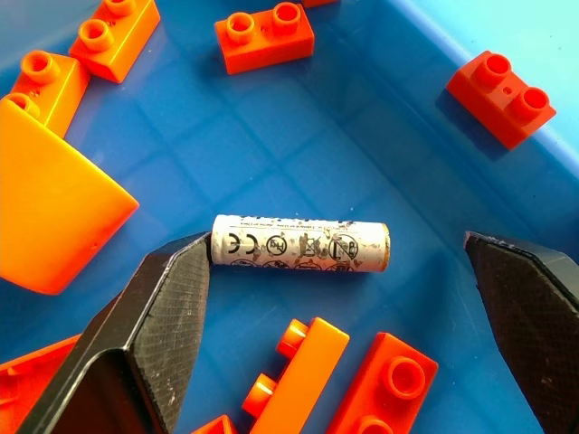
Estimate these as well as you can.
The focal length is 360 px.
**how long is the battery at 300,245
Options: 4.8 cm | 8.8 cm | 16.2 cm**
4.8 cm

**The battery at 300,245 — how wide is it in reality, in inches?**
0.5 in

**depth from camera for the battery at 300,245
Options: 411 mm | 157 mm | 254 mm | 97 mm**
97 mm

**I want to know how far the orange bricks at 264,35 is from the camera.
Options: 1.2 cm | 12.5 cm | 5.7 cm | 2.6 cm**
12.5 cm

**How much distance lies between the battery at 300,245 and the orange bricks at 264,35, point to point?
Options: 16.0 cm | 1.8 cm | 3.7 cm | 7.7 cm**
7.7 cm

